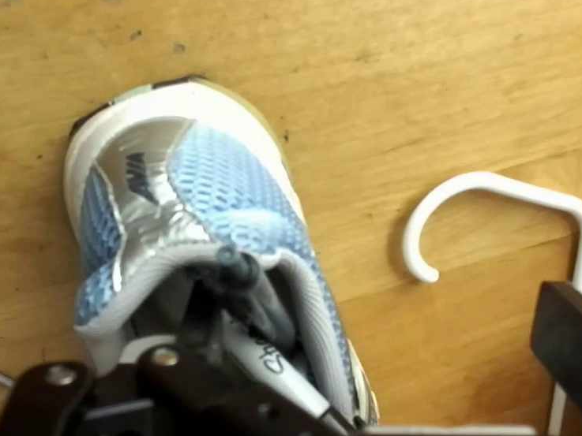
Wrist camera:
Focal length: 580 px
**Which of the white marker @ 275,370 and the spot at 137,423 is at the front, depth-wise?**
The spot at 137,423

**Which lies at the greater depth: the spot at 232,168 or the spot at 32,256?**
The spot at 32,256

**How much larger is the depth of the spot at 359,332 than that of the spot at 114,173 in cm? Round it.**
13 centimeters

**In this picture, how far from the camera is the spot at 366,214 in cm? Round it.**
27 centimeters

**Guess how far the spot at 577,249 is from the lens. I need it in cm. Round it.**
31 centimeters

